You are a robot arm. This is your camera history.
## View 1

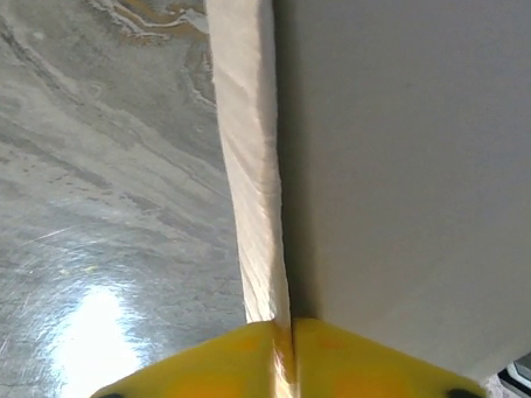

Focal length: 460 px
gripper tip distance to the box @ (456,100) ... 3 inches
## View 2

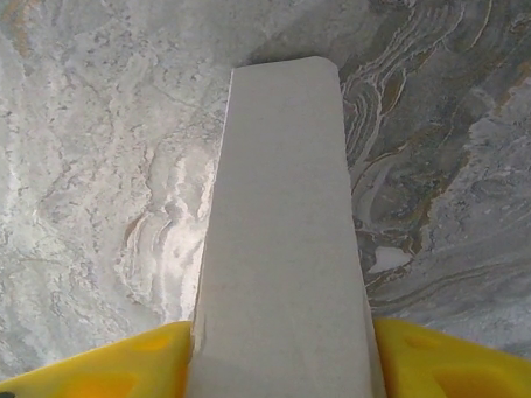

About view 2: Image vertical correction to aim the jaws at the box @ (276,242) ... Up
